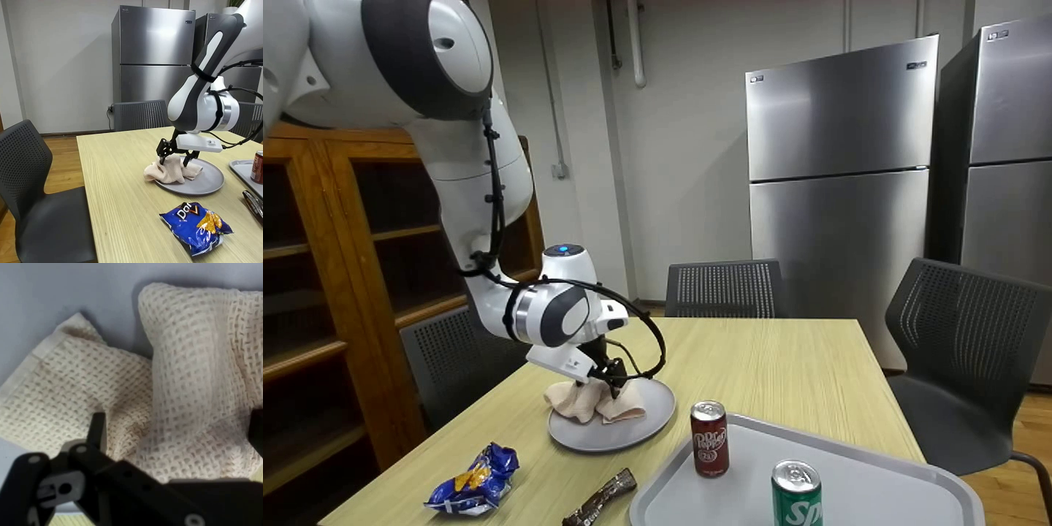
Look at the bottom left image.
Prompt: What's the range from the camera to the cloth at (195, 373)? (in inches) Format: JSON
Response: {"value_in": 5}

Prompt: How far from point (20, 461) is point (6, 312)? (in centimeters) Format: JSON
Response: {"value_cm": 8}

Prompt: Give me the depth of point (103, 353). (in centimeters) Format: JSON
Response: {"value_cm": 15}

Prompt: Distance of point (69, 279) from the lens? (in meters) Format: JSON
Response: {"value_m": 0.14}

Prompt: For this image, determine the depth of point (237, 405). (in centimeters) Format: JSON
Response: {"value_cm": 15}

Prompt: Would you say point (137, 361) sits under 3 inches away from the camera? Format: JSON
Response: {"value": false}

